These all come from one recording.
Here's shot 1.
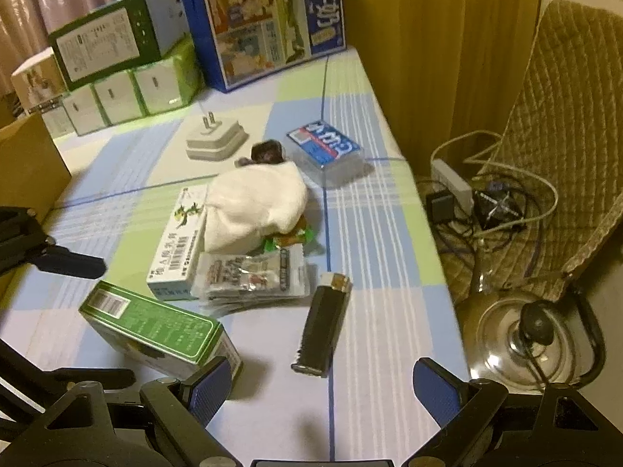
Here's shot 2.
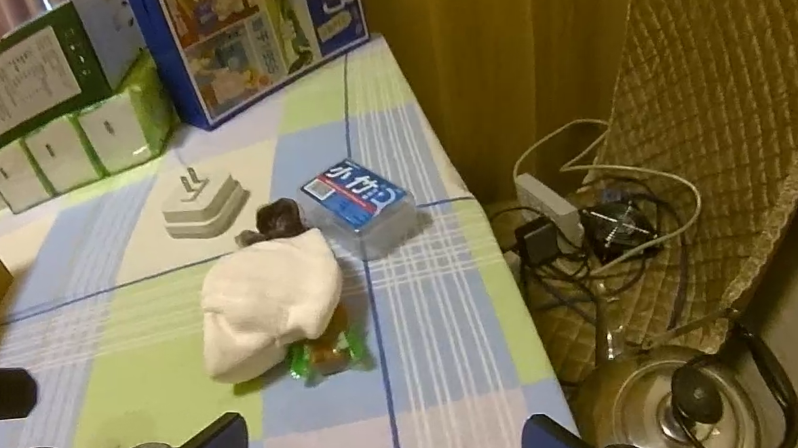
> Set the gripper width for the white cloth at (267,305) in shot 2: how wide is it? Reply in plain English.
A gripper closing on the white cloth at (267,305) in shot 2 needs an opening of about 9.2 centimetres.
